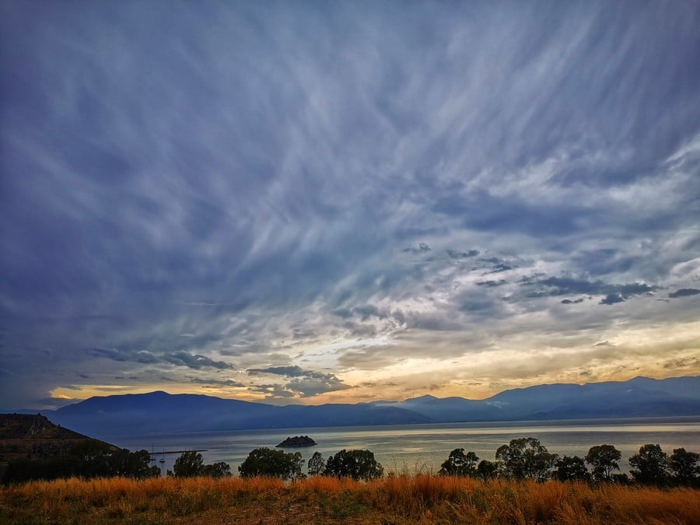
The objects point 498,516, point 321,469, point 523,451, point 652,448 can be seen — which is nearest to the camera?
point 498,516

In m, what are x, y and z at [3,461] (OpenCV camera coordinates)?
(-58.40, 33.56, 65.56)

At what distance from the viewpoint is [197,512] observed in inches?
402

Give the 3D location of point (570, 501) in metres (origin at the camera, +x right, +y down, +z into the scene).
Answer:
(4.45, 4.82, 7.85)

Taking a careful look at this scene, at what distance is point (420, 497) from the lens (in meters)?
9.63

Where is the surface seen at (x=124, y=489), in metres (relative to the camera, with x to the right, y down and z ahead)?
(-7.62, 7.66, 13.12)

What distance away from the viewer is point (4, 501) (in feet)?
42.5

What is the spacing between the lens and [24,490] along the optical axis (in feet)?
46.9

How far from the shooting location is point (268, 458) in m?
55.8

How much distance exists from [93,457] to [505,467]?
6526 centimetres

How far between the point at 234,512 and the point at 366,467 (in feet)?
151

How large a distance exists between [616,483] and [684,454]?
4927 cm

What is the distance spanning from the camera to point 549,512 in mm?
7648

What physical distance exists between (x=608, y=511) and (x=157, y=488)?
13.1m

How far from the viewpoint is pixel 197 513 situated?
1012 cm

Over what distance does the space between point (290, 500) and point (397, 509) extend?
3.76 meters

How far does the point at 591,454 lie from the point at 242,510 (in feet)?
185

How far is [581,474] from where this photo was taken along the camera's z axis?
46.1 metres

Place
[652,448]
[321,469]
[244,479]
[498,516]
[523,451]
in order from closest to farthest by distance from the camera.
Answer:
[498,516] → [244,479] → [652,448] → [523,451] → [321,469]

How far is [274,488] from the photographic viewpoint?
13.1m

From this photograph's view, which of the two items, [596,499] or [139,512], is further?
[139,512]

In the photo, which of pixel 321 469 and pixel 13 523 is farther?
pixel 321 469
